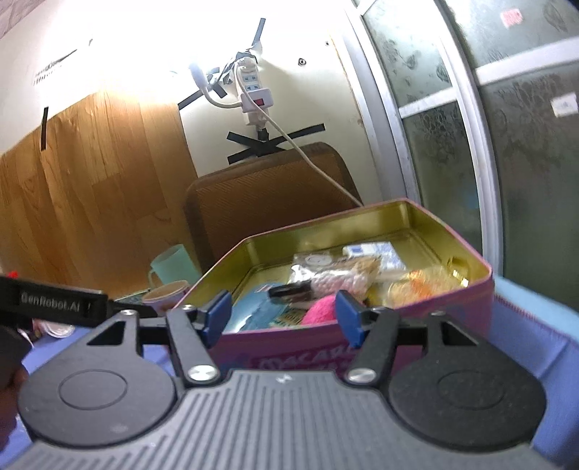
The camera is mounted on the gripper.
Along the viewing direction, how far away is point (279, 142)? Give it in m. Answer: That's 0.562 metres.
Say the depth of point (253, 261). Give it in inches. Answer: It's about 19.2 inches away.
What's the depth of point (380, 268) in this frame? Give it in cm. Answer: Close to 28.8 centimetres.
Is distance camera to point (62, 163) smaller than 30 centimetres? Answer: no
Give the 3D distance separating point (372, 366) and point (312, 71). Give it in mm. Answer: roughly 645 millimetres
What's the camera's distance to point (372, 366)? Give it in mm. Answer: Somewhere near 59 millimetres.
